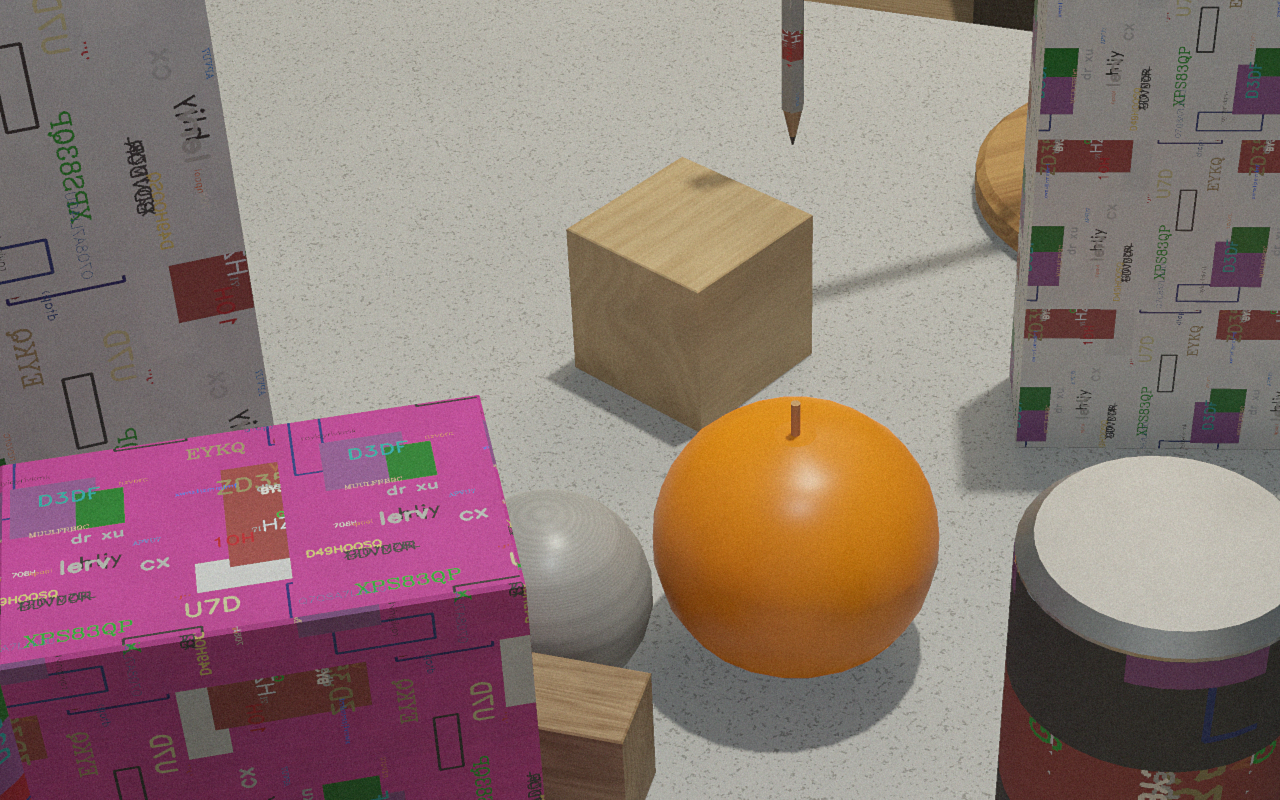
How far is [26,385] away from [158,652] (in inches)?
7.92

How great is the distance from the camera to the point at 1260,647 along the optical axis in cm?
51.2

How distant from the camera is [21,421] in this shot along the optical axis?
666mm

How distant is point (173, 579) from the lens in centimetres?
49.2

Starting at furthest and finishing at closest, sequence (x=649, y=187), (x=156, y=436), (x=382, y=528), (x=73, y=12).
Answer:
(x=649, y=187) > (x=156, y=436) > (x=73, y=12) > (x=382, y=528)

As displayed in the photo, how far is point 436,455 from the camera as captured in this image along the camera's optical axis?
52.0 centimetres

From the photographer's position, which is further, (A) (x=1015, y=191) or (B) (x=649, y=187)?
(A) (x=1015, y=191)

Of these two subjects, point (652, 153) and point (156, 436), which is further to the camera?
point (652, 153)

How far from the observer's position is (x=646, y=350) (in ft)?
2.502

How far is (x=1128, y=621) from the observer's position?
0.513 meters

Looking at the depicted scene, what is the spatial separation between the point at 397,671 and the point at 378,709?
11 millimetres

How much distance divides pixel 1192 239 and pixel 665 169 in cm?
17.3

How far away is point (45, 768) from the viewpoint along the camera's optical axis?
49.1 centimetres

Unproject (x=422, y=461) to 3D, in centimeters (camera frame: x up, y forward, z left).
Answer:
(-1.3, 51.8, 4.6)

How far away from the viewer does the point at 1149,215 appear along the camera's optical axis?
2.291 ft

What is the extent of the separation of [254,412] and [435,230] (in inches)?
7.36

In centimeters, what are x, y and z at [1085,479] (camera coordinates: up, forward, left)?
(-1.8, 55.0, -10.0)
